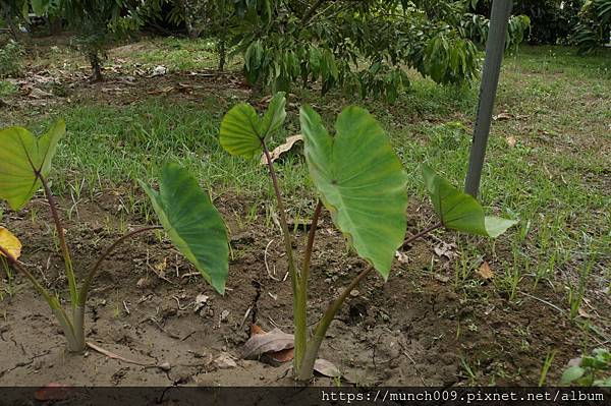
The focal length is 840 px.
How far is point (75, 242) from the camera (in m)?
2.31
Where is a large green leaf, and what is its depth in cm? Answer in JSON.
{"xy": [359, 181], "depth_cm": 166.7}
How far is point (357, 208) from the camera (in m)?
1.62
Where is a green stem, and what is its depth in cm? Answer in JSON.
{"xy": [291, 267], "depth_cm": 180.9}
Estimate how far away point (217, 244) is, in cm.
173.7
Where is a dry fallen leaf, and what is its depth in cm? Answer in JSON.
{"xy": [269, 345], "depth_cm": 197.3}
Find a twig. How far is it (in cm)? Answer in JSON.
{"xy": [115, 355], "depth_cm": 193.2}
